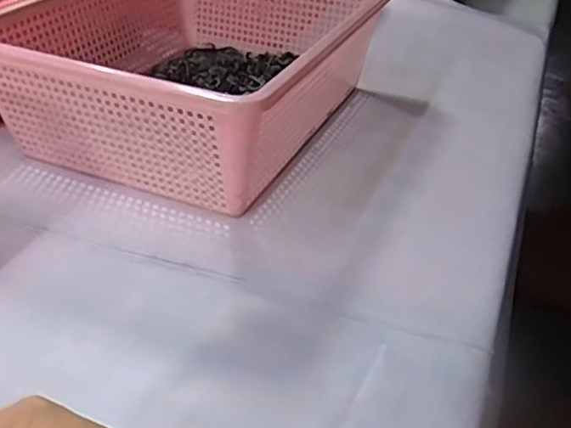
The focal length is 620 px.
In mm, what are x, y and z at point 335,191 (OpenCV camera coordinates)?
(47, -21, 583)

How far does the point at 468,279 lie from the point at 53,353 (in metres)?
0.30

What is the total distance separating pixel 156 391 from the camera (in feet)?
1.25

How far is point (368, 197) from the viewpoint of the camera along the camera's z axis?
57.8cm

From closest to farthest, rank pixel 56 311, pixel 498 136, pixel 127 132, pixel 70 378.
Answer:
pixel 70 378 < pixel 56 311 < pixel 127 132 < pixel 498 136

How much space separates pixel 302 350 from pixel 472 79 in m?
0.53

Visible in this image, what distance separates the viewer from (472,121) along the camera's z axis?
0.71m

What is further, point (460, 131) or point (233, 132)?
point (460, 131)

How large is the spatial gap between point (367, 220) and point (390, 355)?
0.523ft

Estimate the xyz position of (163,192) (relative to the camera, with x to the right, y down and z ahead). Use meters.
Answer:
(-0.108, -0.019, 0.554)

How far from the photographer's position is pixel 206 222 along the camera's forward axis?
533mm

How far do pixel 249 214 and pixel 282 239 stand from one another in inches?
1.86

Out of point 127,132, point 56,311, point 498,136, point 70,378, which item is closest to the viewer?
point 70,378

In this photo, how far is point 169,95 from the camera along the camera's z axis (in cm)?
46.5

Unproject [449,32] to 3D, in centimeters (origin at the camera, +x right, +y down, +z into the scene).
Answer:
(25.4, -28.0, 94.9)

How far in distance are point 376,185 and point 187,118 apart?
0.20 m

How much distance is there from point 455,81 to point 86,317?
1.866ft

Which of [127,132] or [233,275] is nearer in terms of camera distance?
[233,275]

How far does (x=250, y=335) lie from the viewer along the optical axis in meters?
0.42

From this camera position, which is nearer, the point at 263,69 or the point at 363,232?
the point at 363,232

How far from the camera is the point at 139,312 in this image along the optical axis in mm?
436

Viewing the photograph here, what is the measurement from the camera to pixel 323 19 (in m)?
0.76

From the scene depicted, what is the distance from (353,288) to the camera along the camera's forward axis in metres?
0.47
